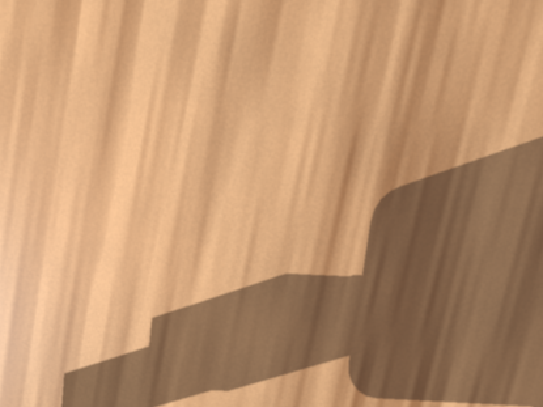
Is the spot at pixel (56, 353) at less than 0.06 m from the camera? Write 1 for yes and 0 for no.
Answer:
0
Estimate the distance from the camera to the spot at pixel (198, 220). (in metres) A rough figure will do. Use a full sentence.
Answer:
Relative to the camera, the spot at pixel (198, 220) sits at a depth of 0.15 m.
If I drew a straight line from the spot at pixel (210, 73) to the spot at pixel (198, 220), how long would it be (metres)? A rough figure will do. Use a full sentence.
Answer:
The 3D distance between the spot at pixel (210, 73) and the spot at pixel (198, 220) comes to 0.03 m.
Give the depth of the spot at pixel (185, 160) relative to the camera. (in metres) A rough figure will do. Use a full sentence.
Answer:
The spot at pixel (185, 160) appears at a camera distance of 0.15 m.
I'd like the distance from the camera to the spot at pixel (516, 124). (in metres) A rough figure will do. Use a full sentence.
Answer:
The scene depth at the spot at pixel (516, 124) is 0.15 m.
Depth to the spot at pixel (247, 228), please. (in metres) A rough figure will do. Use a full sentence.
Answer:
The camera sees the spot at pixel (247, 228) at a depth of 0.15 m.
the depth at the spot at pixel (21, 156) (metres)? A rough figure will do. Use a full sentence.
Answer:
The distance between the lens and the spot at pixel (21, 156) is 0.15 m.
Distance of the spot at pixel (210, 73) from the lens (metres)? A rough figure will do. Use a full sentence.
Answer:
From the viewpoint of this photo, the spot at pixel (210, 73) is 0.15 m away.
